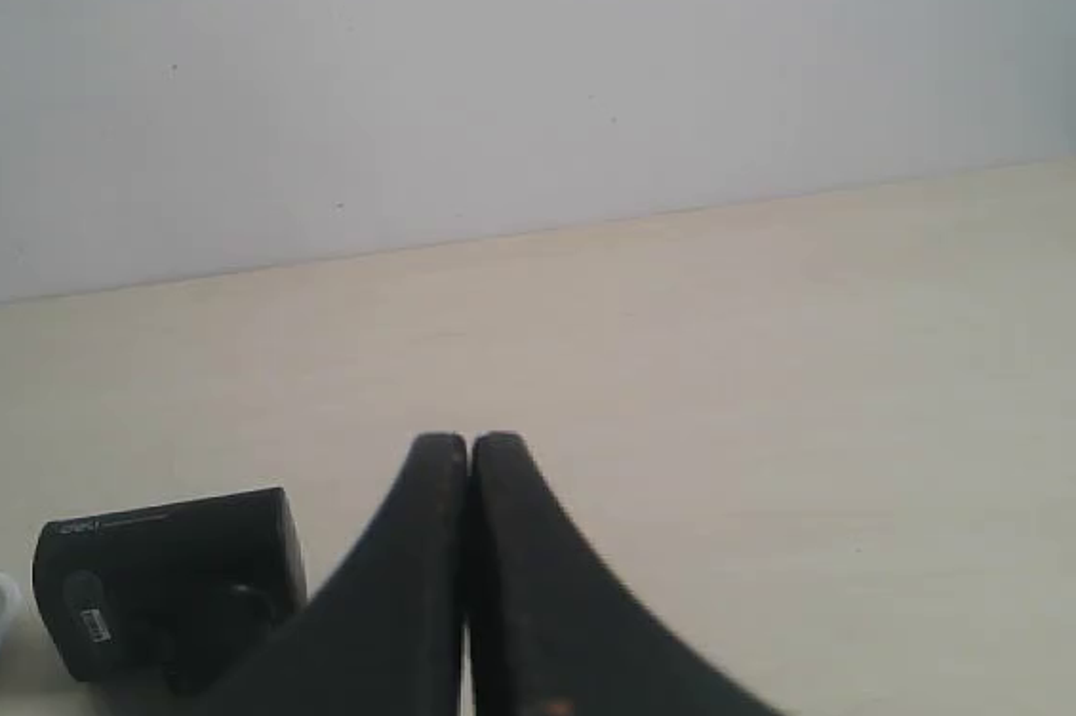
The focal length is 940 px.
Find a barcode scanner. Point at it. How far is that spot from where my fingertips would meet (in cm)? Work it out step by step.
Where the fingertips would meet: at (459, 489), depth ≈ 12.0 cm
Barcode scanner: at (172, 574), depth ≈ 35.9 cm
Forward = object depth - fingertip depth = 35.9 - 12.0 = 23.9 cm
Right of the fingertips ≈ -11.0 cm
Down from the fingertips ≈ 9.5 cm
Total distance = sqrt(forward^2 + right^2 + down^2) = sqrt(23.9^2 + (-11.0)^2 + 9.5^2) = 28.0 cm
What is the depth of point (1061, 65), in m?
0.647
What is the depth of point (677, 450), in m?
0.453
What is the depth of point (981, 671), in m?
0.330
